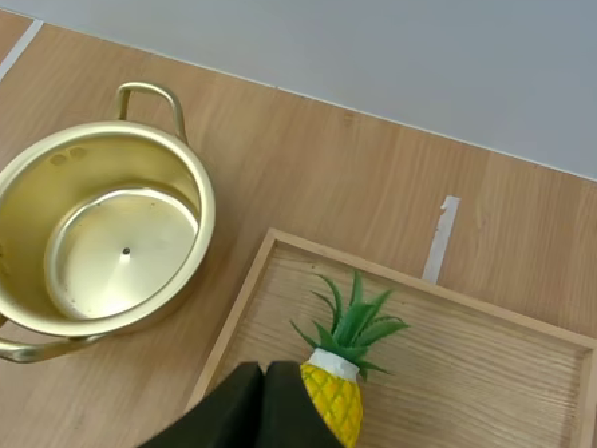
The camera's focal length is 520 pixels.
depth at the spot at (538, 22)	32.4 centimeters.
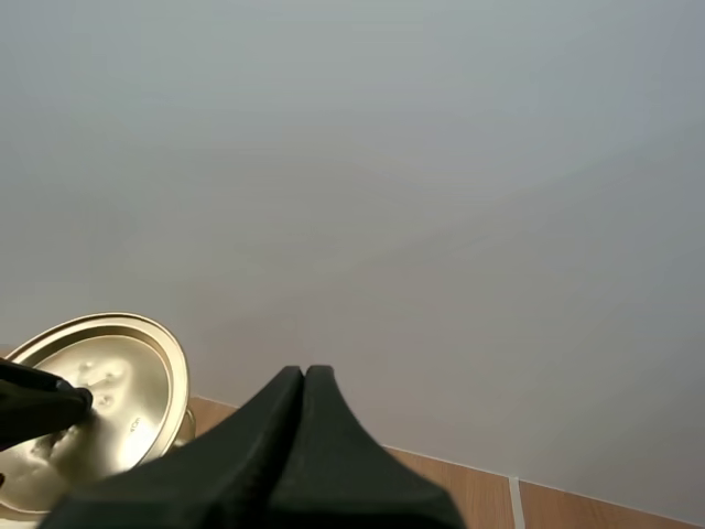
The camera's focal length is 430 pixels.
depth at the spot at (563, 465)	51.4 centimeters.
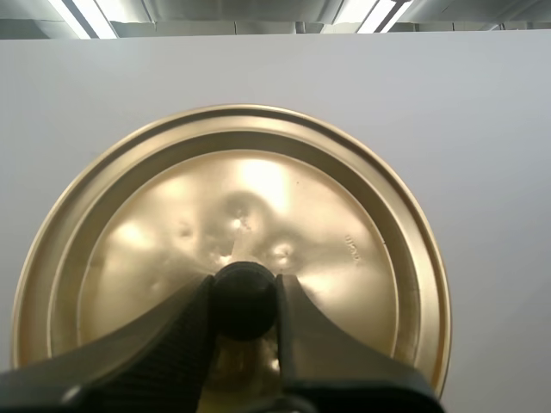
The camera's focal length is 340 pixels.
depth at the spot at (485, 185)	45.3 centimeters.
